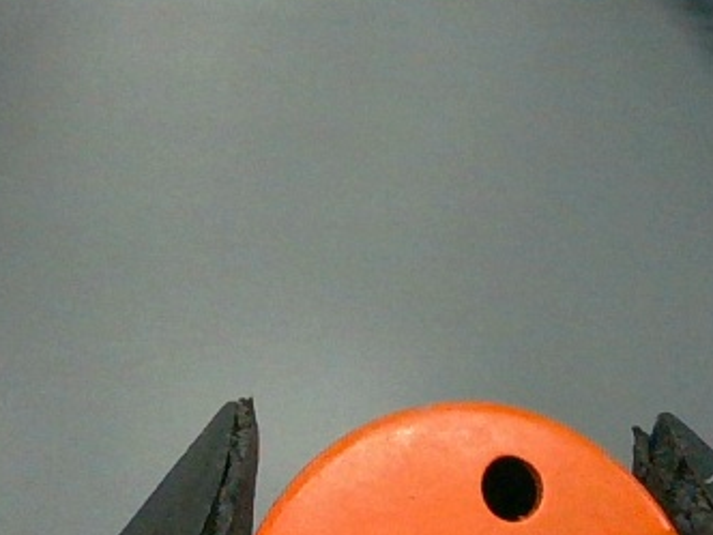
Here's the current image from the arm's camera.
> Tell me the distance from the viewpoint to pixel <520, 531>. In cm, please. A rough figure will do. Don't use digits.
Eight centimetres.
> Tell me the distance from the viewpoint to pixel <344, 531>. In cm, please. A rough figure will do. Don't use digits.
Eight centimetres.
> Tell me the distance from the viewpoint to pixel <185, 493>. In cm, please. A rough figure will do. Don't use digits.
Eight centimetres.
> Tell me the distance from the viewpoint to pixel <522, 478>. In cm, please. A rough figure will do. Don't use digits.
Eight centimetres.
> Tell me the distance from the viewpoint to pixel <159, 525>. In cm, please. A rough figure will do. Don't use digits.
Eight centimetres.
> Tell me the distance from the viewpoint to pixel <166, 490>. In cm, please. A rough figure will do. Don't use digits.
Nine centimetres.
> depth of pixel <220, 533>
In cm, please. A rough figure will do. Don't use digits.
Eight centimetres.
